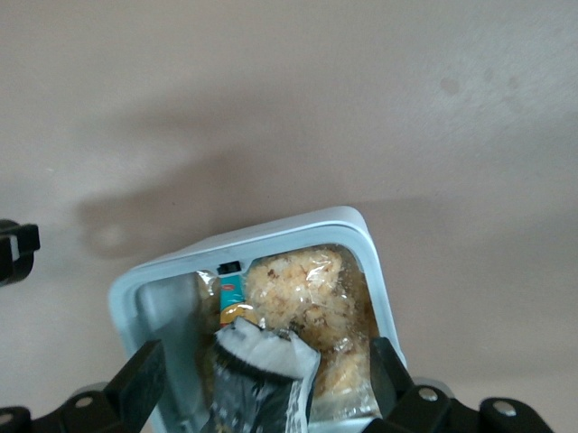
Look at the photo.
### Find the gripper displacement, left-right and up-down in the camera view, that aligns it with the crumpled black snack wrapper at pixel (x=257, y=383). Reply in plain English.
For the TCP to aim directly at the crumpled black snack wrapper at pixel (x=257, y=383), the required in-plane correction is 0.6 cm to the left and 2.3 cm down.

### How far does the camera sit from the crumpled black snack wrapper at pixel (x=257, y=383)? Reply in plain English.
In this image, the depth of the crumpled black snack wrapper at pixel (x=257, y=383) is roughly 17.1 cm.

